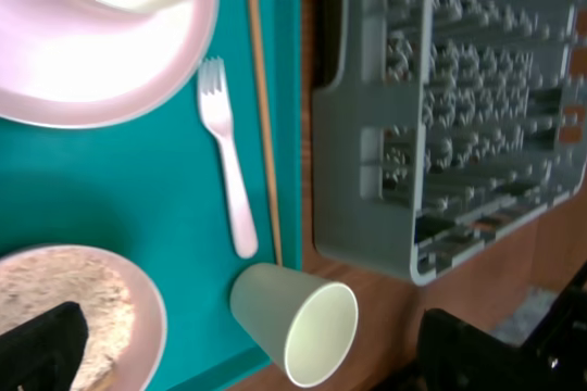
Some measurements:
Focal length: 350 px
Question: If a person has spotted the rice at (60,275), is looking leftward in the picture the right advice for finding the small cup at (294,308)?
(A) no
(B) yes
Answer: A

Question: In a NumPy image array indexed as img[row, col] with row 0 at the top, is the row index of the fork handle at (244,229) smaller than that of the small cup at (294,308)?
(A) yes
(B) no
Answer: A

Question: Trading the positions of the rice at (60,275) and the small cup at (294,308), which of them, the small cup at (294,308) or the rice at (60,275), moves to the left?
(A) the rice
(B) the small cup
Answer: B

